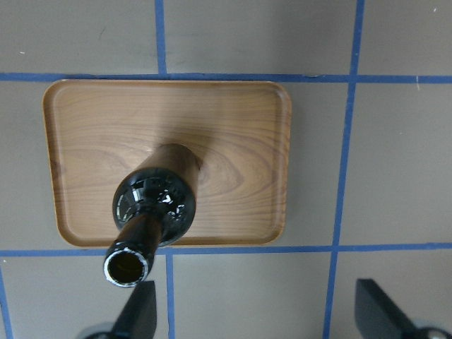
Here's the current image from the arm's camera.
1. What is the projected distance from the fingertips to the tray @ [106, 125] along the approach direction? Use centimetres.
27.0
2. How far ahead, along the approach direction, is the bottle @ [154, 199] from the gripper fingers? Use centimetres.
11.1
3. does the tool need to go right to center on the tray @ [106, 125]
No.
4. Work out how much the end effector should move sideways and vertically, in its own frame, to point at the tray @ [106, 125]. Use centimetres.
16.9 to the left and 8.8 up
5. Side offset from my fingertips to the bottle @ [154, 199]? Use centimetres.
7.3 to the left
